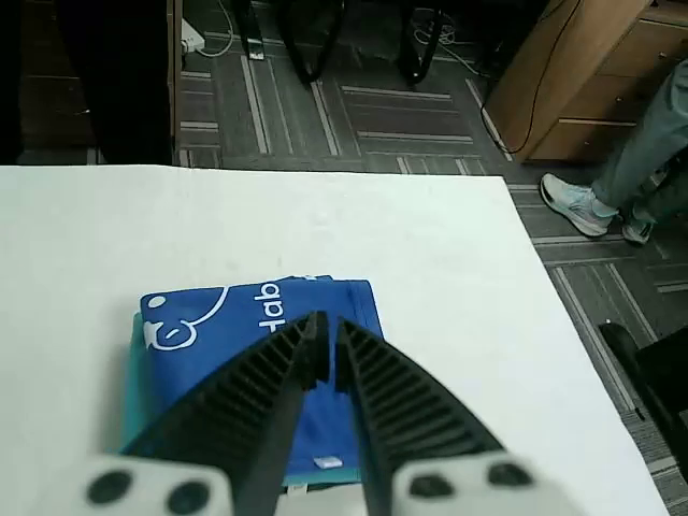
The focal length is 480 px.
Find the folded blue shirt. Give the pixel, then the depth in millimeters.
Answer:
(214,324), 335 millimeters

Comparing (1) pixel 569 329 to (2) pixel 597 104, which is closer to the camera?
(1) pixel 569 329

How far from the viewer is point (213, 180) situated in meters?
0.479

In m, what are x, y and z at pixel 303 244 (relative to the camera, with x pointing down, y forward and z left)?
(-0.013, 0.467, 0.050)

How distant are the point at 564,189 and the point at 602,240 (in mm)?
196

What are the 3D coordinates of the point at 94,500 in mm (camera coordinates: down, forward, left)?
(35, 69, 37)

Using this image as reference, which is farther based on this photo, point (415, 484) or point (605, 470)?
point (605, 470)

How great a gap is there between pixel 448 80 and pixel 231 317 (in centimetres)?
160.3

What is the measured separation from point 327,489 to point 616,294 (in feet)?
4.329

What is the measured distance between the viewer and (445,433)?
9.0cm

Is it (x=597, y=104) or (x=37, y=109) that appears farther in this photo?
(x=597, y=104)

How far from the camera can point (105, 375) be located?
361 mm

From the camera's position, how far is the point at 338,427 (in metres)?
0.314

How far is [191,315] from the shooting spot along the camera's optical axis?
0.336m

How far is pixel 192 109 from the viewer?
1.345 m

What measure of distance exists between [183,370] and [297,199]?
0.773ft

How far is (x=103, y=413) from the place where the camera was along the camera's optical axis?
34.8 cm

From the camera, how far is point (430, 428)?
0.300 ft
